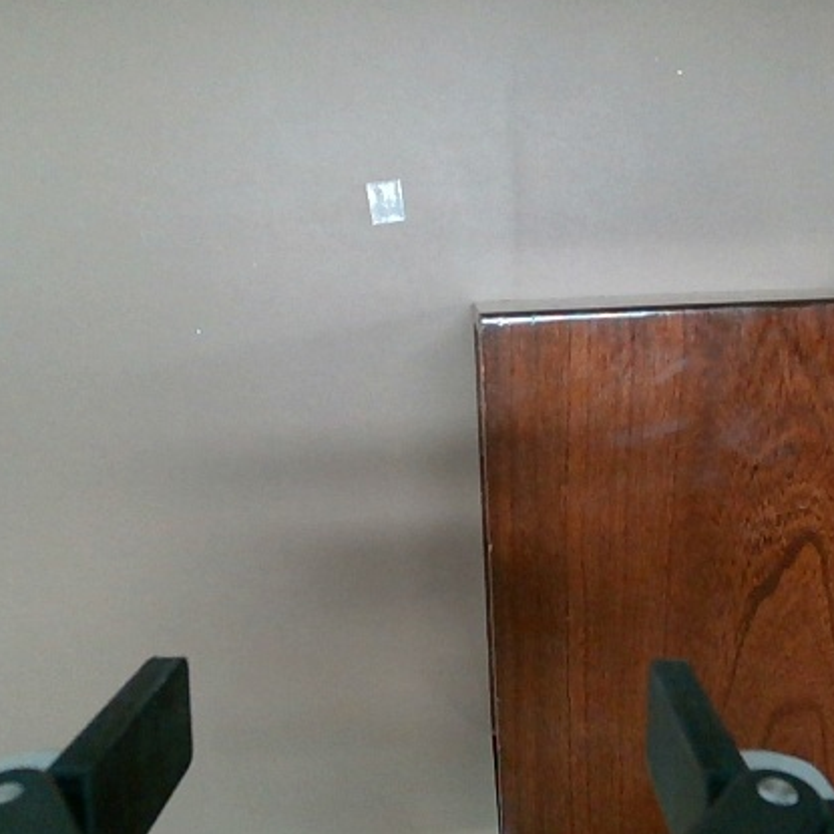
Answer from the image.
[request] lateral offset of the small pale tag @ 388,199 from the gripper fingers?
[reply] 4.8 cm to the left.
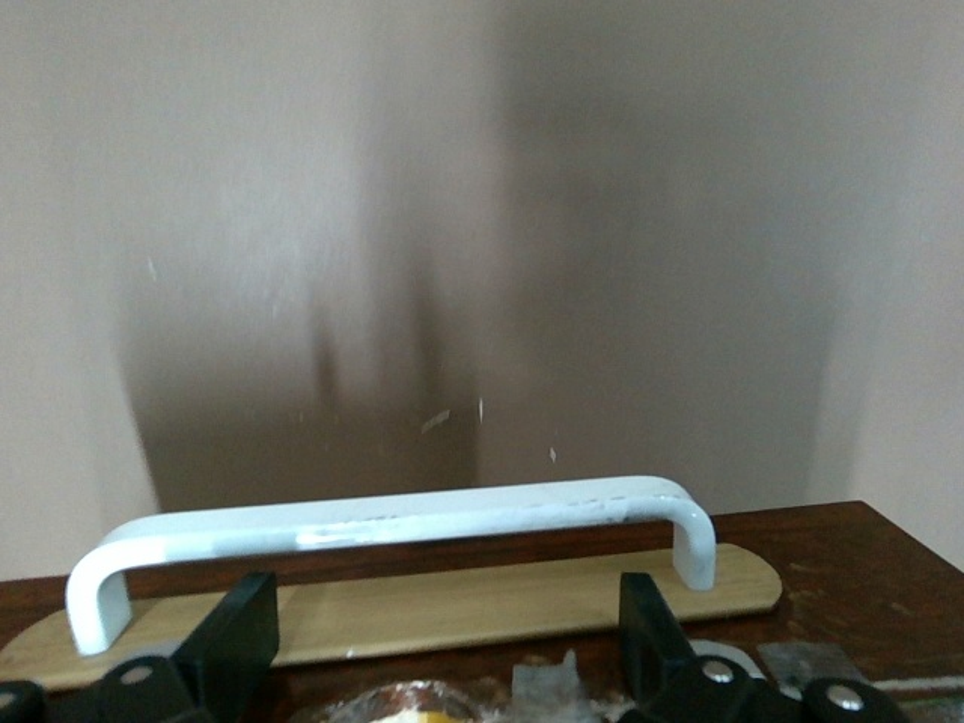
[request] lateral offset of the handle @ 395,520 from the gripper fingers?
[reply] 1.3 cm to the left.
